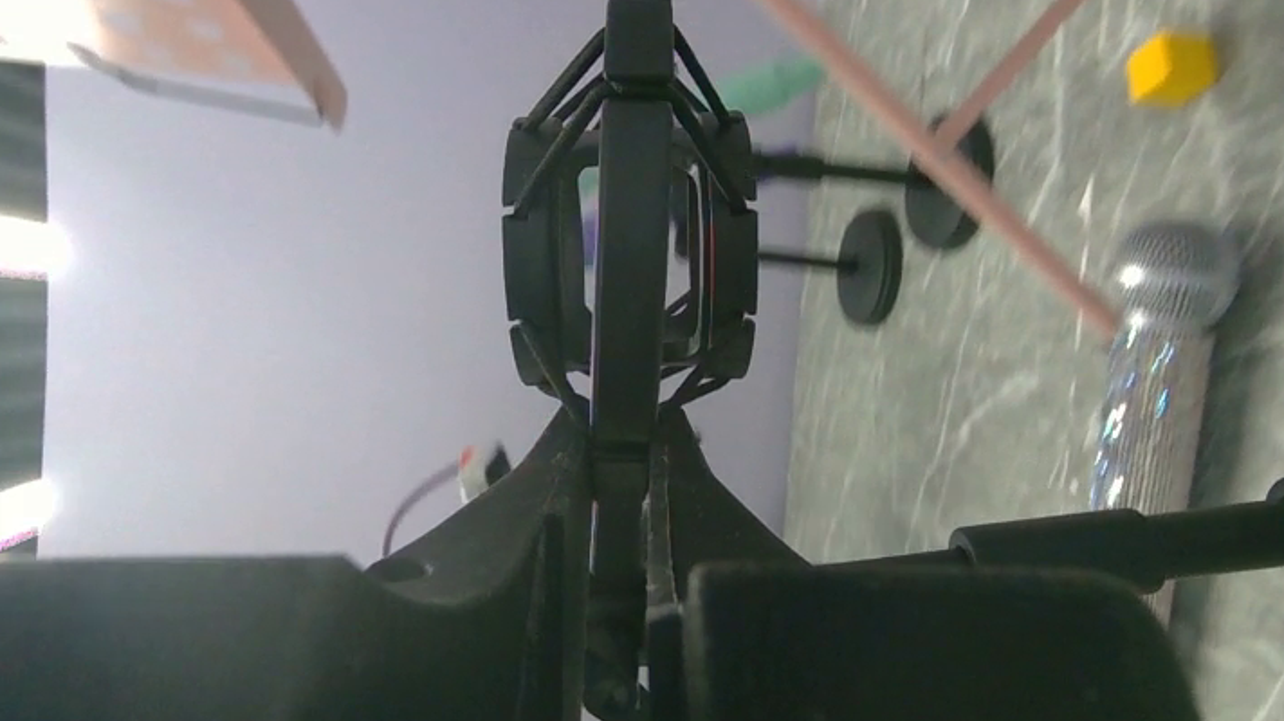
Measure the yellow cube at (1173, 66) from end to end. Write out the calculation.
True size ~ 3.4 cm
Opposite edges: (1173, 33), (1173, 107)
Size in the image = 107 - 33 = 74 px
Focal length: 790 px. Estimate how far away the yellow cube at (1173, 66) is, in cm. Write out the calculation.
Depth = focal length * true size / size in the image = 790 * 3.4 / 74 = 36.3 cm
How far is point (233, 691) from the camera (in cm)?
3.0
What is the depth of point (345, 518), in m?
0.927
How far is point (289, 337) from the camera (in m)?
0.911
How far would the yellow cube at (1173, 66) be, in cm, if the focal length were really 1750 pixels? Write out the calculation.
Depth = focal length * true size / size in the image = 1750 * 3.4 / 74 = 80.4 cm
